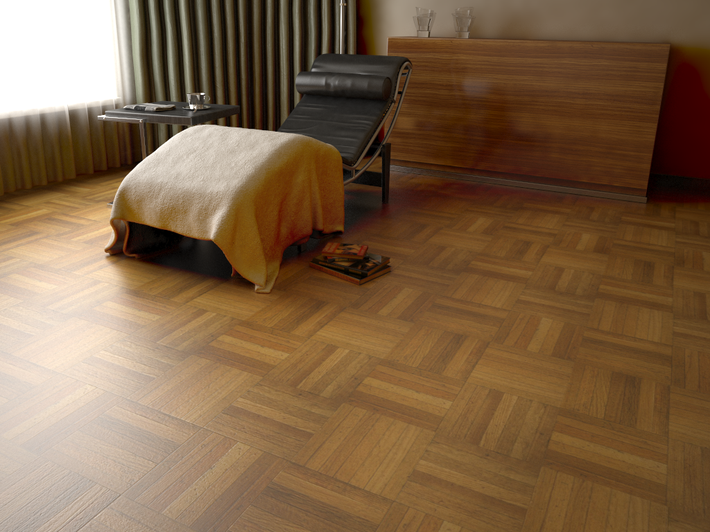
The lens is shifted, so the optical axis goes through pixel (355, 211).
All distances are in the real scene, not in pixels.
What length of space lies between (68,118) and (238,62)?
118 centimetres

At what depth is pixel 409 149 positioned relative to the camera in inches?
164

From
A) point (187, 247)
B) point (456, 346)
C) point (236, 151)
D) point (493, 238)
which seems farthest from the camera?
point (493, 238)

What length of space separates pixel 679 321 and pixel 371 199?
181 cm

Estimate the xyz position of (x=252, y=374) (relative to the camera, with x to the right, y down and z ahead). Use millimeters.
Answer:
(-295, 471, 1764)

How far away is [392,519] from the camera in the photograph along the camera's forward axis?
1.26m

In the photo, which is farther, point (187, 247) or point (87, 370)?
point (187, 247)

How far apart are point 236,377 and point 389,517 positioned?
654 mm

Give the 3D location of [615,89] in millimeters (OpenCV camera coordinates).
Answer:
(1482, -695, 3487)

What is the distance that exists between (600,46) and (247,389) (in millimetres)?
2834

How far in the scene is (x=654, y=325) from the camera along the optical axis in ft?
6.87

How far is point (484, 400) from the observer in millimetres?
1661

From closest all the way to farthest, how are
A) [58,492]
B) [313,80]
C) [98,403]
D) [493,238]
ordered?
1. [58,492]
2. [98,403]
3. [493,238]
4. [313,80]

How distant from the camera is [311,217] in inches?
105

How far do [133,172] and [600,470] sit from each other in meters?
2.00

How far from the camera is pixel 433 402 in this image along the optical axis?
5.41ft

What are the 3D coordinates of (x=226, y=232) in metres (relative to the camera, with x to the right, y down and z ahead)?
(-0.47, 0.08, 2.25)

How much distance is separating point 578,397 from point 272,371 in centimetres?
86

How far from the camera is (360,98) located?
3437 mm

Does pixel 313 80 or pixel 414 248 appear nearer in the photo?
pixel 414 248

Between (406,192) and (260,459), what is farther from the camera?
(406,192)

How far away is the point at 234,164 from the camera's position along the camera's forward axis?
2.43 m

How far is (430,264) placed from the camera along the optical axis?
8.54 feet
